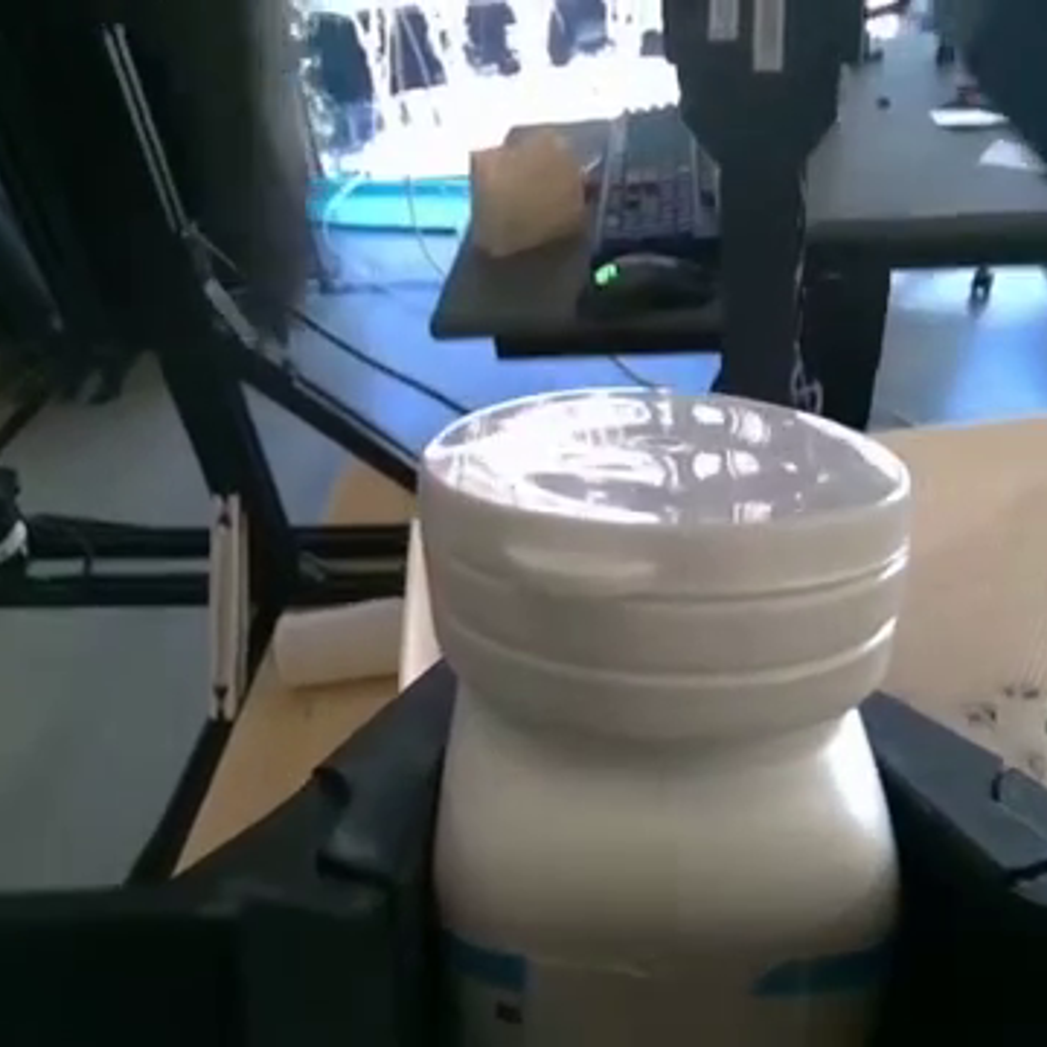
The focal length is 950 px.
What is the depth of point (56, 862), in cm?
157.3
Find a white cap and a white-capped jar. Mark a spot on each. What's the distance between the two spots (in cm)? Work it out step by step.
White cap: at (606, 492), depth ≈ 7.0 cm
White-capped jar: at (664, 533), depth ≈ 6.4 cm
Offset across the image ≈ 0.5 cm
Depth offset = 7.0 − 6.4 = 0.6 cm
Straight-line distance = √(offset across the image² + depth offset²) = √(0.5² + 0.6²) = 0.8 cm
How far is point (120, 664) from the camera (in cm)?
193.8
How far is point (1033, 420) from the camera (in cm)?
45.0
